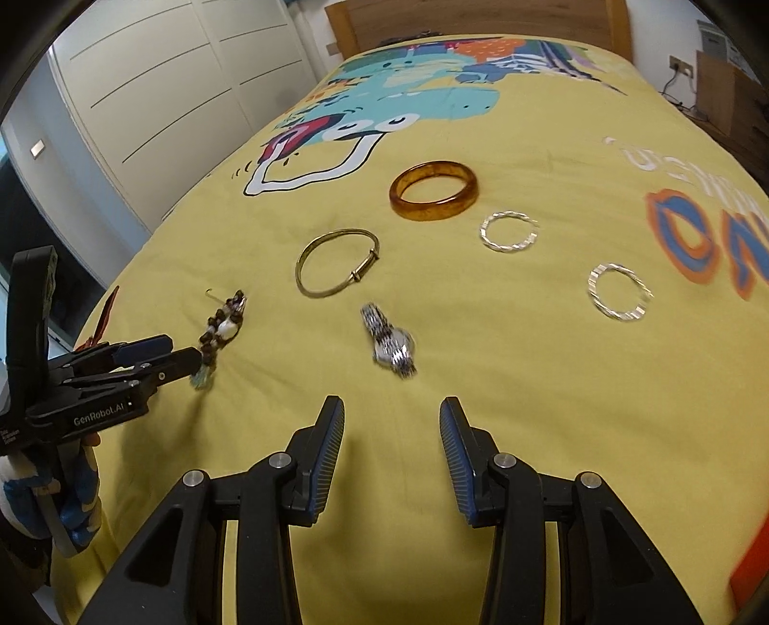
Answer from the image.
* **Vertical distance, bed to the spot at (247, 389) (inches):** 0.0
